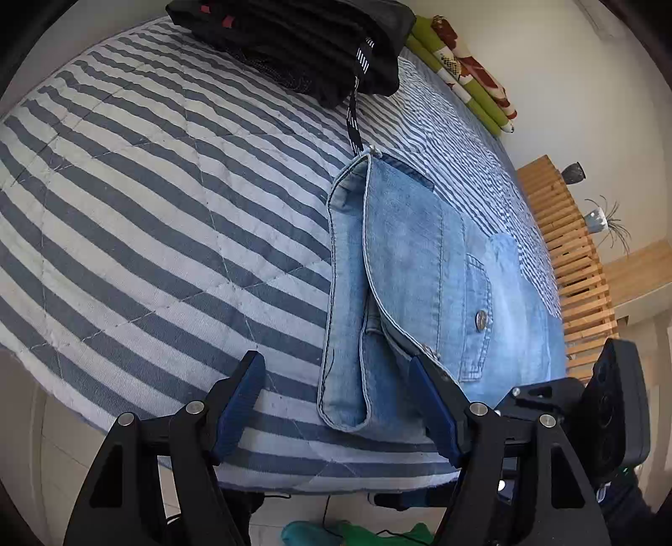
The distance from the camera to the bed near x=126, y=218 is 4.7 inches.
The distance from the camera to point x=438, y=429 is 3.1 inches.
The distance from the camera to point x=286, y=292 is 6.9 inches.
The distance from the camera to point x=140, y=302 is 4.5 inches.
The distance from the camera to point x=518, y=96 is 43.0 inches.
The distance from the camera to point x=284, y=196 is 7.8 inches.
